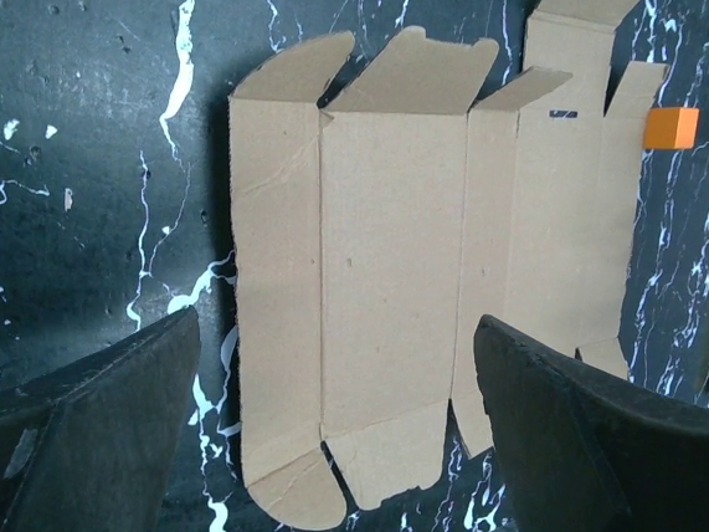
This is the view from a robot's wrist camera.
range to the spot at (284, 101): 20.2 centimetres.
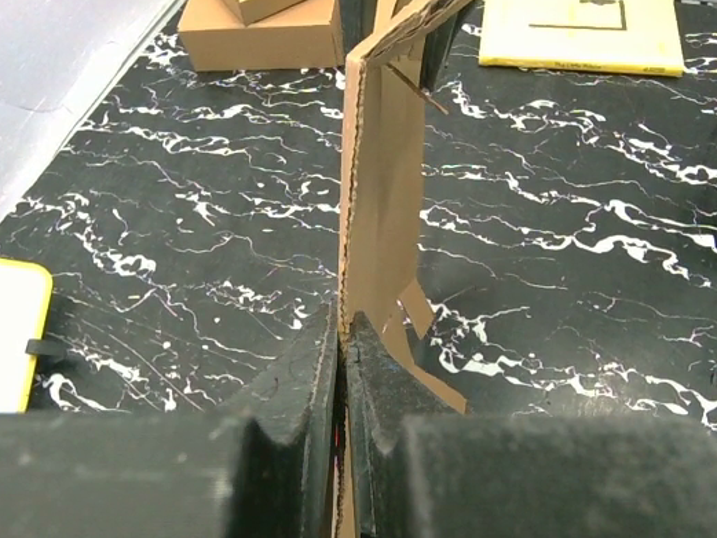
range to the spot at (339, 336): 12.5 centimetres.
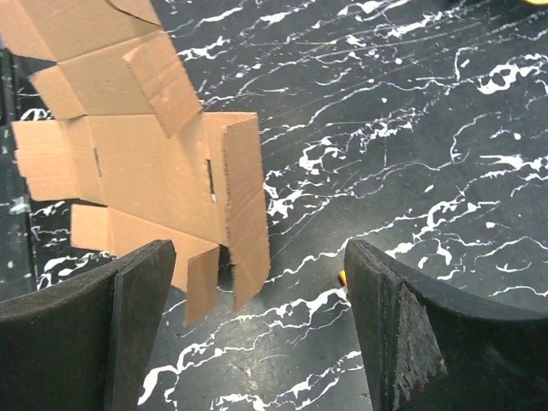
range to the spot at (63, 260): 36.0 centimetres.
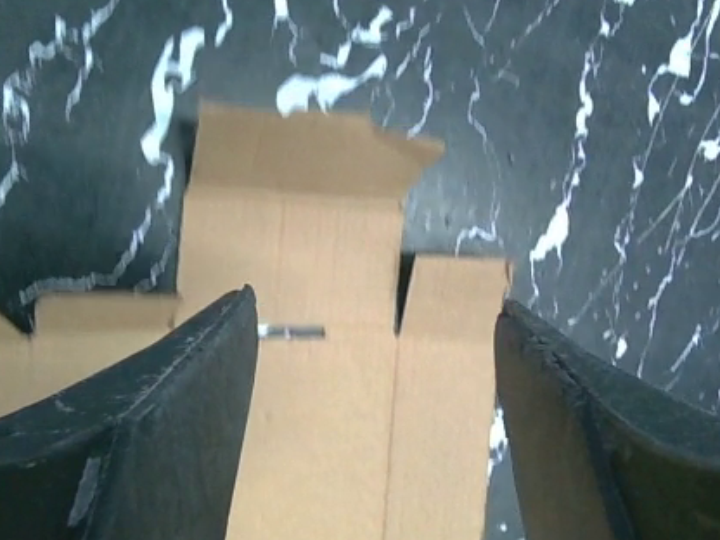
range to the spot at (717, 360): 34.6 centimetres.
